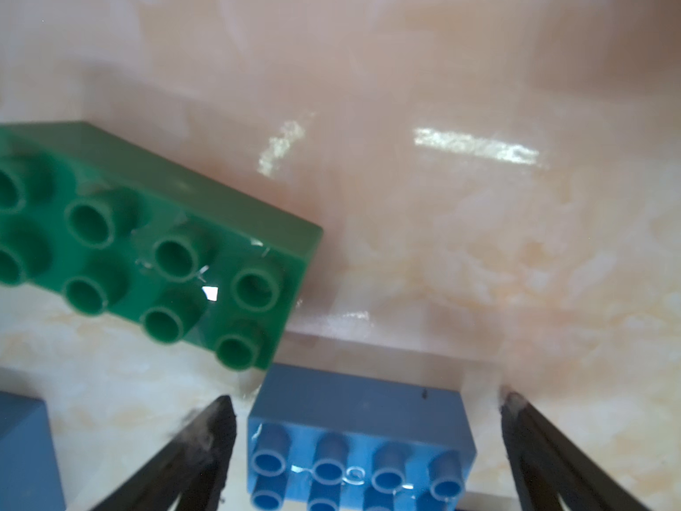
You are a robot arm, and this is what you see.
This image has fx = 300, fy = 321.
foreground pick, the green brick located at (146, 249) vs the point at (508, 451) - The green brick located at (146, 249).
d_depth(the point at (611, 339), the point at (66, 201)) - 2.3 centimeters.
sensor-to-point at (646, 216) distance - 7.2 centimeters.
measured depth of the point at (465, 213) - 7.6 centimeters.
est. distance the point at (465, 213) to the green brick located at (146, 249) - 7.5 centimeters.
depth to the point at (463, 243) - 8.0 centimeters.
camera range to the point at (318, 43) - 6.6 centimeters.
